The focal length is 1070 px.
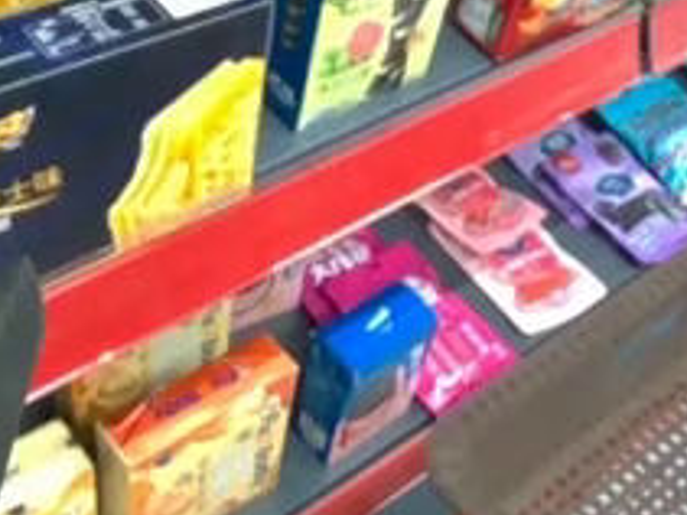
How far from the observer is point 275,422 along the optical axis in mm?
793

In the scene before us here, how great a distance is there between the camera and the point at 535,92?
0.623 metres

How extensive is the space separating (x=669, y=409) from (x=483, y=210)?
0.497 m

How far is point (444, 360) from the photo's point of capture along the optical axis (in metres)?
0.987

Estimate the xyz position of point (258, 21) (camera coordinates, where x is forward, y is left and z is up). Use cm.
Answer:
(42.5, 3.4, 9.2)

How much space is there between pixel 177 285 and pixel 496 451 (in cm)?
18.7

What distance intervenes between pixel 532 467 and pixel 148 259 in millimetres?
256

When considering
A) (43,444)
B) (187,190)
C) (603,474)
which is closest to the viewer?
(187,190)

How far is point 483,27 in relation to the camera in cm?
59.5

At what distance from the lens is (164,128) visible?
42.9 centimetres

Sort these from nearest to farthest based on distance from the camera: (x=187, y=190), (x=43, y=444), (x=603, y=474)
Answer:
(x=187, y=190) < (x=603, y=474) < (x=43, y=444)

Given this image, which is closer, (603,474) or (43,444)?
(603,474)

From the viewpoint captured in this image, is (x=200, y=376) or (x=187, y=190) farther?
(x=200, y=376)

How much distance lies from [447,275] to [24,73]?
726mm

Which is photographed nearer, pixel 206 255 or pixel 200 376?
pixel 206 255

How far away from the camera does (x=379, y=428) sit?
3.060ft

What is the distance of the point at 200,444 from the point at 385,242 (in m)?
0.386

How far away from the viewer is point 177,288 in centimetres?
49.0

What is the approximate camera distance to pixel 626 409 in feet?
2.071

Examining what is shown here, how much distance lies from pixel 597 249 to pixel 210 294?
701mm

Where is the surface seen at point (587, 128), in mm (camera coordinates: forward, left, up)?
(1214, -275, 146)

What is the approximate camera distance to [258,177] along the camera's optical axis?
0.510m

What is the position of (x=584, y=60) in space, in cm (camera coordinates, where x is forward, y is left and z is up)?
(63.9, -14.3, 11.7)
